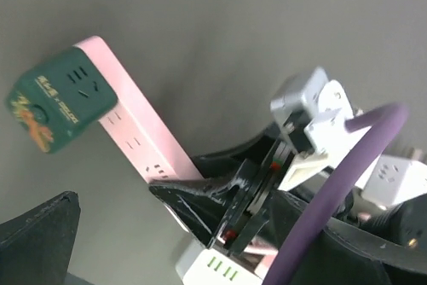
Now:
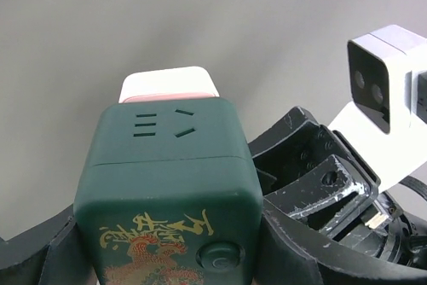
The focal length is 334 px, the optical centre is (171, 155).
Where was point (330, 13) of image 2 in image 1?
out of view
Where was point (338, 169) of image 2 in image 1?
moved
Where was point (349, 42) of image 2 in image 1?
moved
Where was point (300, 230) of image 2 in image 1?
on the gripper
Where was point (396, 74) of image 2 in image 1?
moved
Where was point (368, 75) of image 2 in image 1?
moved
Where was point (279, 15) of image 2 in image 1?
out of view
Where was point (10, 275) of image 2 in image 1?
on the gripper
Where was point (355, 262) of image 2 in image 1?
on the gripper
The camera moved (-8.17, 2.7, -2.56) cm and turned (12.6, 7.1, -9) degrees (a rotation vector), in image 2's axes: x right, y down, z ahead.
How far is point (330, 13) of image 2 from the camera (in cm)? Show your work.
In image 1: out of view, so can't triangulate
Depth ≈ 43.5 cm
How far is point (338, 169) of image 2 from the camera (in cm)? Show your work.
In image 1: it moved, so can't triangulate
Depth ≈ 15.7 cm
